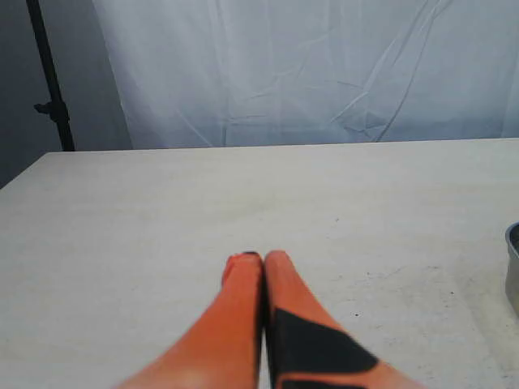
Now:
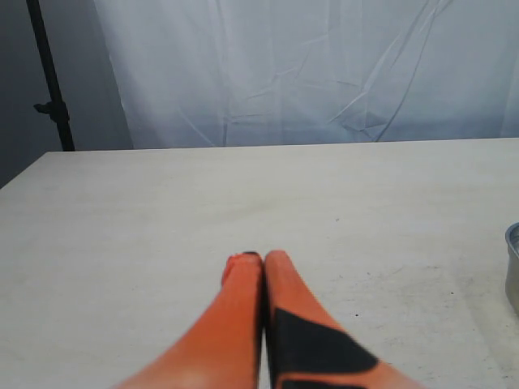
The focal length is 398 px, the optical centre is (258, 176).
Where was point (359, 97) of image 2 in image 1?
[359, 98]
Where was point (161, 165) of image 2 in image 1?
[161, 166]
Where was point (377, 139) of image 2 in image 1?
[377, 140]
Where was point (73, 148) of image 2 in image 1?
[73, 148]
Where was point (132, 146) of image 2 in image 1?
[132, 146]
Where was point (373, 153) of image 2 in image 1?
[373, 154]
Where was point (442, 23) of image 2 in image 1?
[442, 24]
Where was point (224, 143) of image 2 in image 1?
[224, 144]
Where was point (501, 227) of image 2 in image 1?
[501, 227]
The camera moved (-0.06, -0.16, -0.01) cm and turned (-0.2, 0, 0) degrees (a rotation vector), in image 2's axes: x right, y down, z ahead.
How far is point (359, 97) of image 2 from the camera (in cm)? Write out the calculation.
In image 1: (359, 98)
Lens distortion: small
Without the rotation = (359, 98) rotated by (0.2, 0, 0) degrees = (359, 97)
Parallax in x = 359 - 359 = 0 px, too small to triangulate
Depth ≈ 70.4 cm
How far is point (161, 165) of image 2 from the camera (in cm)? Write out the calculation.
In image 1: (161, 166)
Lens distortion: small
Without the rotation = (161, 166) rotated by (0.2, 0, 0) degrees = (161, 165)
Parallax in x = 161 - 161 = 0 px, too small to triangulate
Depth ≈ 65.3 cm
